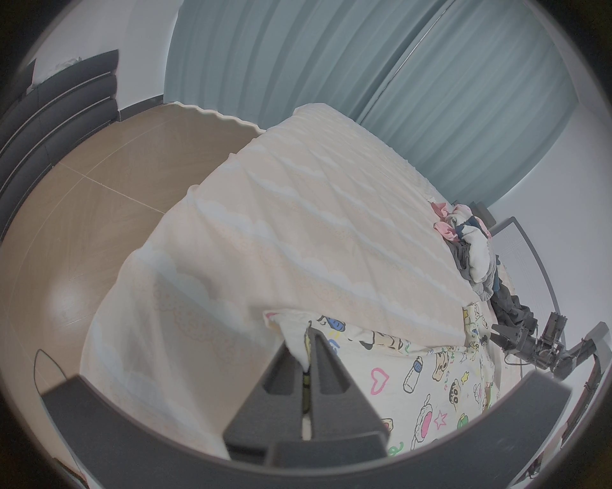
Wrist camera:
Operator: Quick one: depth of point [232, 199]?
1. 10.5 cm 2. 15.6 cm
Robot: 2. 15.6 cm
Operator: Can you estimate how far point [232, 199] is from point [202, 343]?
1. 13.0 cm 2. 7.1 cm
Robot: 1. 13.0 cm
Operator: Between point [382, 271] and point [450, 248], which is at greater depth?
1. point [382, 271] 2. point [450, 248]
Robot: 2. point [450, 248]
Operator: Distance of point [202, 343] from the lens?
1. 14.0 cm 2. 8.2 cm
Robot: 2. 8.2 cm
